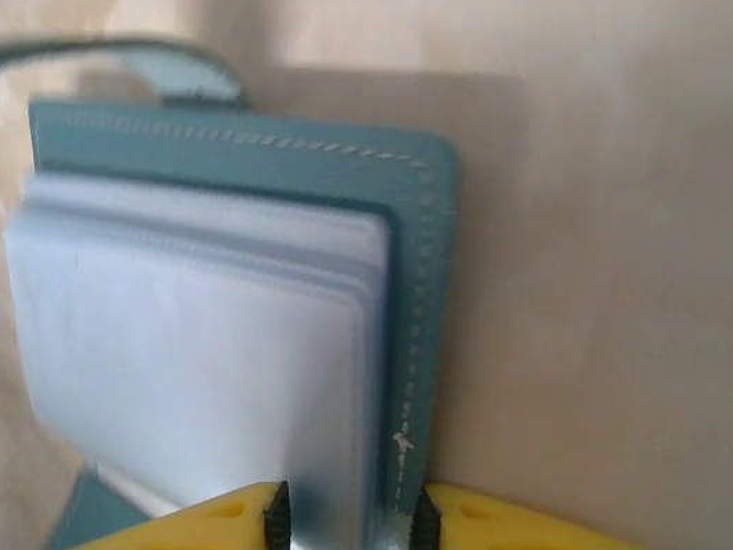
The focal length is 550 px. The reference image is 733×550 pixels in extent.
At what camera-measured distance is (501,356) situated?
0.08m

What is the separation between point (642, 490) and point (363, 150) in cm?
6.1

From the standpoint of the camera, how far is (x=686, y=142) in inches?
2.56

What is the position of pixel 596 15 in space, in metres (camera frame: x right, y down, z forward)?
(0.028, -0.031, 0.068)

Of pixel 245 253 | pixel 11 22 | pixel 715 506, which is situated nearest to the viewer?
pixel 715 506

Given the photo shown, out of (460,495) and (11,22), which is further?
(11,22)

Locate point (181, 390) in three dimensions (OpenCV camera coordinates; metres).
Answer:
(-0.036, 0.023, 0.105)

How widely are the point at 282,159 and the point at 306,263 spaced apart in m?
0.02

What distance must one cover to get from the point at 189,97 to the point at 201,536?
0.08 metres

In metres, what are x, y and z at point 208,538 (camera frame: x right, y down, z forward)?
(-0.021, 0.034, 0.069)

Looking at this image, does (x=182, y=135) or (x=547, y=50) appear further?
(x=182, y=135)

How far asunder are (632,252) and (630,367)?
0.60 inches

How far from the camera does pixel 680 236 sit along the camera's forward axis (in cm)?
6.7

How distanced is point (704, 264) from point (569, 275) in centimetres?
1.5

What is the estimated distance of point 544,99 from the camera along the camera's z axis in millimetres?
73

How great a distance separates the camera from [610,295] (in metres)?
0.07

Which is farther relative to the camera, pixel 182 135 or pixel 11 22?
pixel 11 22

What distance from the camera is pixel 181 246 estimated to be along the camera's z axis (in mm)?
97

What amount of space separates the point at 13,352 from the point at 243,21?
0.439 feet

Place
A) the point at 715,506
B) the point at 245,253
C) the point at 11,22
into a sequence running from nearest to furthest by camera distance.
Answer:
the point at 715,506
the point at 245,253
the point at 11,22

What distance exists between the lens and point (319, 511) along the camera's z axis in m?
0.09

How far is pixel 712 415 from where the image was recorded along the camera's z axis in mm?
67

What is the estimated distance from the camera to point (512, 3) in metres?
0.07
